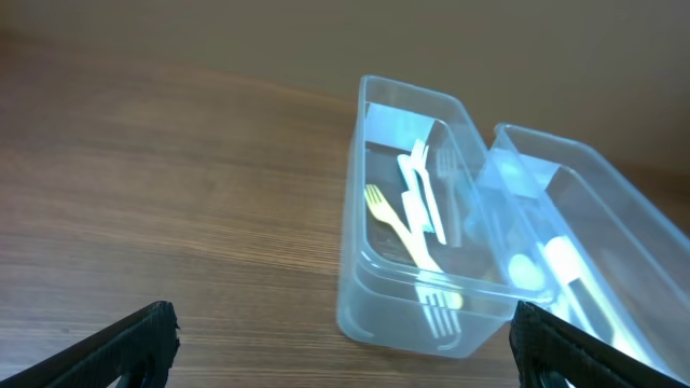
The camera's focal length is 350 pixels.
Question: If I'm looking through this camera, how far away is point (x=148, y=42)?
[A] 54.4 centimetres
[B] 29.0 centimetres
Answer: A

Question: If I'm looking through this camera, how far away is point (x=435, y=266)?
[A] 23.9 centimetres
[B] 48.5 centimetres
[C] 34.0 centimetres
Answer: C

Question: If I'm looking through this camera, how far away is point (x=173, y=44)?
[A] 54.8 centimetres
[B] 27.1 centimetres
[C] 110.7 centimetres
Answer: A

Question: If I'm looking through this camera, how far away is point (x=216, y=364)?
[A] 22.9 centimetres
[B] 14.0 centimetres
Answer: A

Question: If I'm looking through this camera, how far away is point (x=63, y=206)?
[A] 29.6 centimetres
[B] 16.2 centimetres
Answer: A

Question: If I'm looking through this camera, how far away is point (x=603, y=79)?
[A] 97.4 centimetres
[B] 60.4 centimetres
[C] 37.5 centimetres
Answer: B

